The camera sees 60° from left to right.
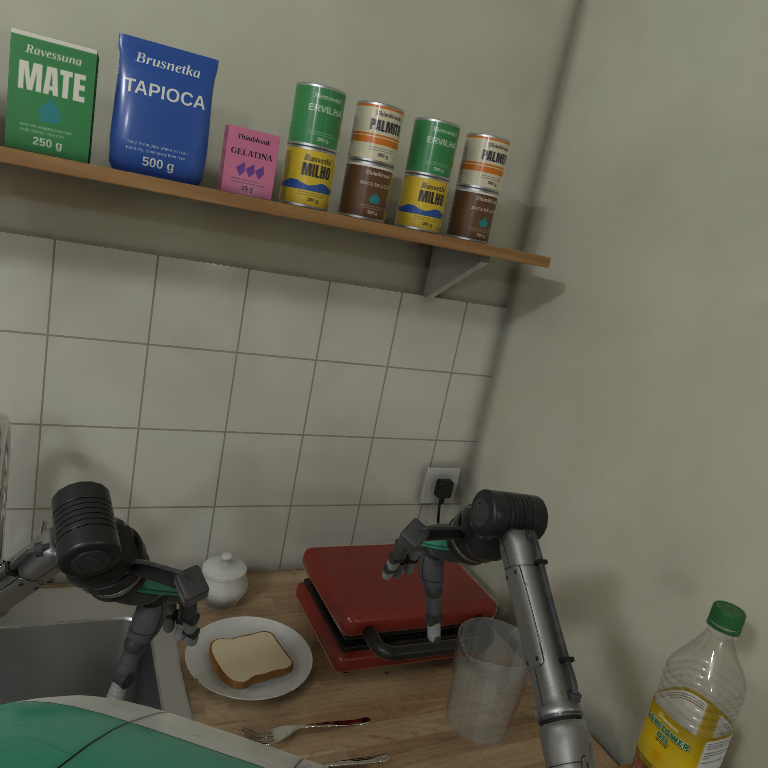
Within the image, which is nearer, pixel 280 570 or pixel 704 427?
pixel 704 427

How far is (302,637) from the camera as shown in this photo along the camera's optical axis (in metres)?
1.108

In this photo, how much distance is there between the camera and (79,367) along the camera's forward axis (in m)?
1.069

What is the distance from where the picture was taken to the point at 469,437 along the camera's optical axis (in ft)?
4.729

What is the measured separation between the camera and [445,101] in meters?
1.199

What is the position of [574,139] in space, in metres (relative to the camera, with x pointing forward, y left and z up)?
(1.236, -0.357, 0.458)

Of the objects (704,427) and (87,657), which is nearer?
(704,427)

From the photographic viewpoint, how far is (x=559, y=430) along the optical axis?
1.216m

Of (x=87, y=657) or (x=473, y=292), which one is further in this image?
(x=473, y=292)

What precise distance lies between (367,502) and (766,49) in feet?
3.343

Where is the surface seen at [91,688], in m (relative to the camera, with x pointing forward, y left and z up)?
(1.101, 0.488, -0.508)

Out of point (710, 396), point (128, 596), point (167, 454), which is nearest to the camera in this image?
point (128, 596)

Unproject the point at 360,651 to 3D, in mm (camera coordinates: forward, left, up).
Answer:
(1062, 38, -431)

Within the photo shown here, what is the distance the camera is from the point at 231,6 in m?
1.012

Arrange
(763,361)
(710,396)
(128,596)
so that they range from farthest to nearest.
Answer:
(710,396), (763,361), (128,596)

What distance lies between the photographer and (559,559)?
119.2 cm

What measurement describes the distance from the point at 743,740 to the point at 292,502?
0.821 m

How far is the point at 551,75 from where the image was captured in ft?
4.173

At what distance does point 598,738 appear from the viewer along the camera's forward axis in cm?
108.1

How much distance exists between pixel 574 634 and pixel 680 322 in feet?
1.841

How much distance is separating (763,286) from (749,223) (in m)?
0.094

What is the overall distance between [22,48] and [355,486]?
0.918m

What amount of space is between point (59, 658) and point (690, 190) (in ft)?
4.053
